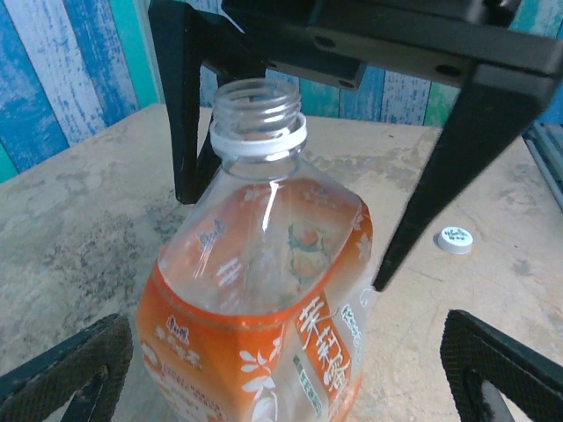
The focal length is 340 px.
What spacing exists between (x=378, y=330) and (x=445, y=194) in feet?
0.626

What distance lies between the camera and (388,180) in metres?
0.446

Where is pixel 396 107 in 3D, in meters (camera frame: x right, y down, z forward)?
(0.214, -0.196, 0.647)

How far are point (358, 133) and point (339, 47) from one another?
1.568 feet

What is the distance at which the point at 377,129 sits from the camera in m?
0.583

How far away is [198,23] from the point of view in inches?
4.89

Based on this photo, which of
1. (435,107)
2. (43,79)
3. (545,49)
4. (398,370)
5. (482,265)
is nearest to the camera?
(545,49)

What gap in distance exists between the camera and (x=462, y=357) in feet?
0.274

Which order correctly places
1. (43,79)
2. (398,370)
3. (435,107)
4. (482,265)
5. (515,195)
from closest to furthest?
1. (398,370)
2. (482,265)
3. (515,195)
4. (43,79)
5. (435,107)

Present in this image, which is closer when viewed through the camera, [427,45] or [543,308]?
[427,45]

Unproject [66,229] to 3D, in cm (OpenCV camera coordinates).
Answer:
(-24.5, 2.0, 38.5)

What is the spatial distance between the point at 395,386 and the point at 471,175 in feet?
0.605

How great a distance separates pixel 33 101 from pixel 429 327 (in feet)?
2.026

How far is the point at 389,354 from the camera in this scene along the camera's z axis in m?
0.247

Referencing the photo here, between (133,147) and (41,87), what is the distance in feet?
0.530

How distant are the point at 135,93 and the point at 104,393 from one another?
0.745m

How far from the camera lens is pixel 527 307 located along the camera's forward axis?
0.276 metres

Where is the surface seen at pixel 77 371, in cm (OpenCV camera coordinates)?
(-4.4, 3.5, 7.3)

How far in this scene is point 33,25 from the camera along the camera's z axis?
507 mm

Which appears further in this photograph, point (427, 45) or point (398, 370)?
point (398, 370)

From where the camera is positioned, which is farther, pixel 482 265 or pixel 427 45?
pixel 482 265

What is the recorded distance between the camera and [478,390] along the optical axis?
80mm

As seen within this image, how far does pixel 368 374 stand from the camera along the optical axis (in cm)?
23.5
